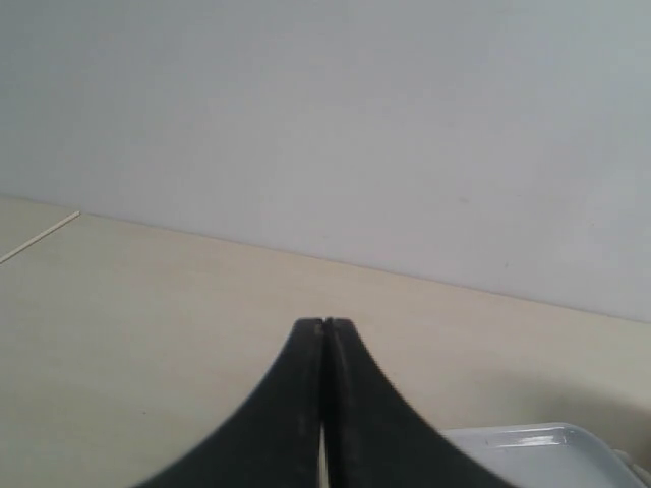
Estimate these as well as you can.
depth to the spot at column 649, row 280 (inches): 25.9
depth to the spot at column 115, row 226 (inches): 26.7
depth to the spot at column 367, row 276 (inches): 26.5
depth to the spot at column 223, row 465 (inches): 2.5
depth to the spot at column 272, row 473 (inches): 2.4
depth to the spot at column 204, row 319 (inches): 20.2
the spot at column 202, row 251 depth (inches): 25.7
